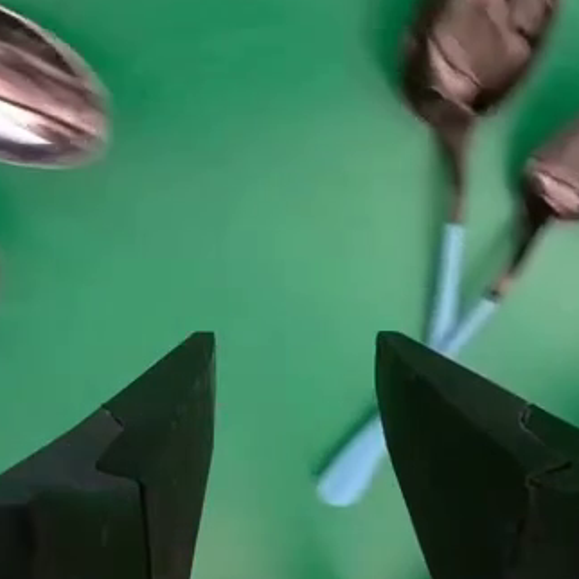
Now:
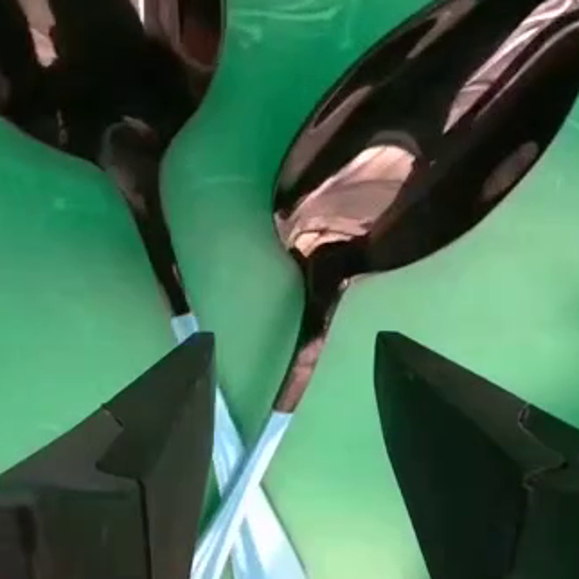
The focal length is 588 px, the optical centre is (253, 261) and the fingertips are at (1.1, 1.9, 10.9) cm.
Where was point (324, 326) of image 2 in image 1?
[528, 248]
